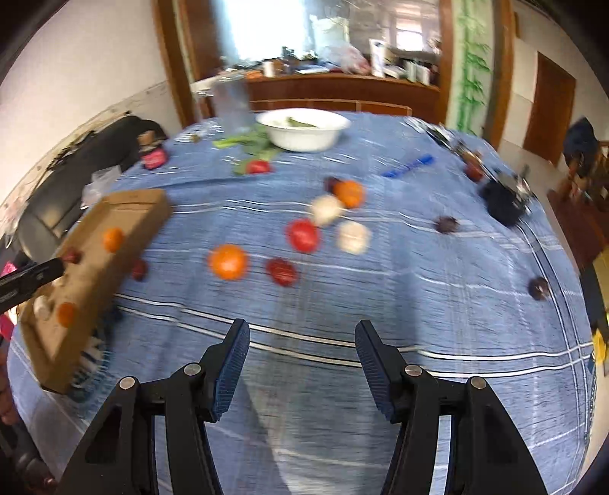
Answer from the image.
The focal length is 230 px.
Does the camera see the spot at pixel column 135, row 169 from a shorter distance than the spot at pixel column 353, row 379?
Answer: No.
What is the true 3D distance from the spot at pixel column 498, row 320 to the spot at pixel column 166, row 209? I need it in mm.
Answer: The vector from the spot at pixel column 498, row 320 to the spot at pixel column 166, row 209 has a length of 406 millimeters.
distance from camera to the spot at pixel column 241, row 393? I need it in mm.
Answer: Measured from the camera, the spot at pixel column 241, row 393 is 146 millimeters away.
